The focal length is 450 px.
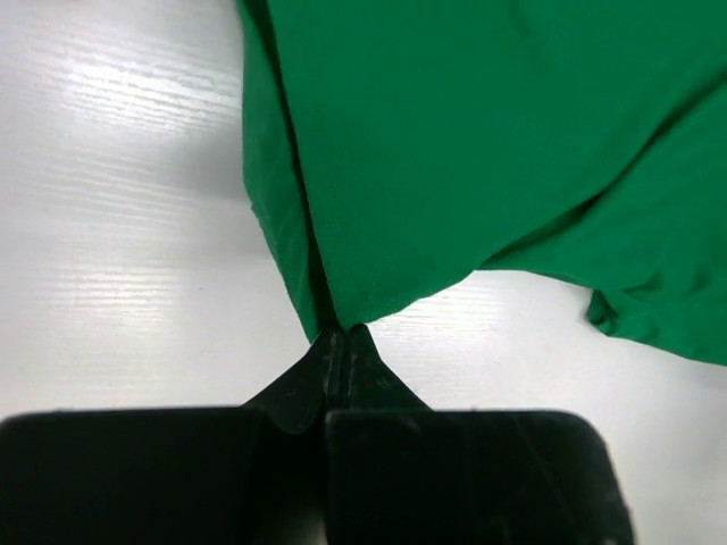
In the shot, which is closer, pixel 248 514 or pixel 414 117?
pixel 248 514

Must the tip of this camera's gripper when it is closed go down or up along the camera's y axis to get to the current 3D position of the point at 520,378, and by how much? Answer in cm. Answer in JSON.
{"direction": "down", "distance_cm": 5.8}

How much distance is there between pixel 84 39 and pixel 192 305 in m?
0.135

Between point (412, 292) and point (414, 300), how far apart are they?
1.0 centimetres

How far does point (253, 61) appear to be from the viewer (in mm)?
217

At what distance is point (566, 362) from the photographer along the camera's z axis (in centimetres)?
33.7

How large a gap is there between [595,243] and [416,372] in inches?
5.67

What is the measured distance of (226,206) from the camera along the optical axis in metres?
0.235

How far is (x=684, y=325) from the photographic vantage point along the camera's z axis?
1.112 ft

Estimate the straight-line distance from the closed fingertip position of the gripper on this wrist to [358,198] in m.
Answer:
0.110

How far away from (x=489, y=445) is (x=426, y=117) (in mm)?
232

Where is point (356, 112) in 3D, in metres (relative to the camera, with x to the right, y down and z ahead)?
(-0.006, -0.086, 0.231)

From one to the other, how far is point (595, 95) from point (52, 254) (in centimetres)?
31.8

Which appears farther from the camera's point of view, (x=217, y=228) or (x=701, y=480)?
(x=701, y=480)

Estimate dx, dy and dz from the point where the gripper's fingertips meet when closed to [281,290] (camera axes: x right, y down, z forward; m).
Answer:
(-0.043, -0.010, 0.107)

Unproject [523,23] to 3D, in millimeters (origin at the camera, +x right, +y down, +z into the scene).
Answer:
(86, -141, 243)

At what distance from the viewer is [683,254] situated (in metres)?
0.317

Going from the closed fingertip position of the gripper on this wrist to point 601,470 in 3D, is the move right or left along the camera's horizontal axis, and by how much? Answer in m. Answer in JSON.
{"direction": "right", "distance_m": 0.023}

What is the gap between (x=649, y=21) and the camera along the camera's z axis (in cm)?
27.0

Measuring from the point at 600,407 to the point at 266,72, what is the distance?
0.349 metres

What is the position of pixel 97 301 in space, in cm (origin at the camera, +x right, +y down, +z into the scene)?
(-14.1, 1.2, 23.1)

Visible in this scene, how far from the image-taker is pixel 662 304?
12.67 inches

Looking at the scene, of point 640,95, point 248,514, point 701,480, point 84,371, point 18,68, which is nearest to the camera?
point 248,514

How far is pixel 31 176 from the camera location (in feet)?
0.680

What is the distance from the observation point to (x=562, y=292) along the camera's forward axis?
317 millimetres

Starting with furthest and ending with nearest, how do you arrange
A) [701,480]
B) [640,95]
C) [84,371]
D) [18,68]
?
[701,480] > [640,95] > [84,371] > [18,68]
